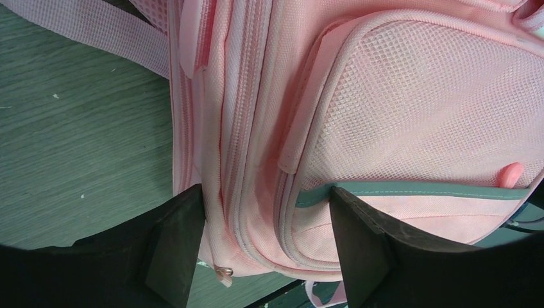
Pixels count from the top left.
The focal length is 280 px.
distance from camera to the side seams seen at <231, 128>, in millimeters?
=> Maybe 114 mm.
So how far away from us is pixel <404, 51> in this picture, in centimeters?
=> The depth is 11.5 cm.
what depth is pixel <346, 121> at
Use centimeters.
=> Close to 12.2 cm.
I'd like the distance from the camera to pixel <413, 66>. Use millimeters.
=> Around 120 mm.
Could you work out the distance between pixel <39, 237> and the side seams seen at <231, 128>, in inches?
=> Roughly 7.5 in.
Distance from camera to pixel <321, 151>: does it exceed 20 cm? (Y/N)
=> N
